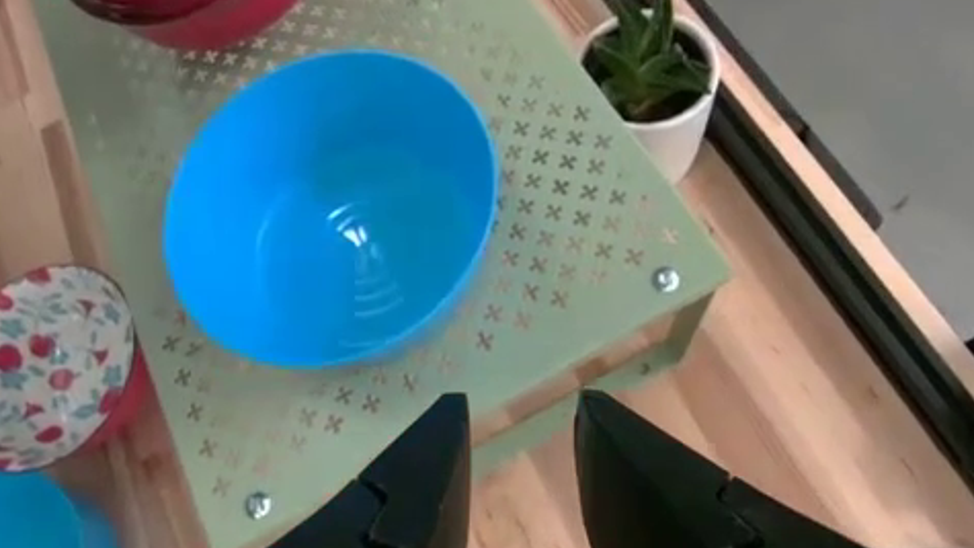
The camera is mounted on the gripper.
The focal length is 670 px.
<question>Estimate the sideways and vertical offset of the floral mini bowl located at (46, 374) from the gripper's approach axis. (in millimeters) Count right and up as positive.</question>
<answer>(-278, -131)</answer>
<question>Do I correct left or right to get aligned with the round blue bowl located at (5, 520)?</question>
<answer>left</answer>
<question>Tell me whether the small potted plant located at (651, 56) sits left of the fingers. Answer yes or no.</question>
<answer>no</answer>
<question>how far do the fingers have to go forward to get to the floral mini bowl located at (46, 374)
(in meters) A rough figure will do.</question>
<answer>0.28</answer>
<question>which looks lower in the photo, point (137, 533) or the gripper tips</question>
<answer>point (137, 533)</answer>
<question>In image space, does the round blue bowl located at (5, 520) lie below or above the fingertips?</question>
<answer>below</answer>
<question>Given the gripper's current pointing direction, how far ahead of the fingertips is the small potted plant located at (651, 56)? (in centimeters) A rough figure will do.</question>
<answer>27</answer>
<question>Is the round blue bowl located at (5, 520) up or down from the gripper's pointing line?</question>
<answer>down</answer>
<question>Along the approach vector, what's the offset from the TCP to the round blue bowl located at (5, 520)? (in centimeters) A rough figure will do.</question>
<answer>22</answer>
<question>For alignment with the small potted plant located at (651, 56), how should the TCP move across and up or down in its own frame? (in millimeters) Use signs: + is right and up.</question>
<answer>(84, 56)</answer>
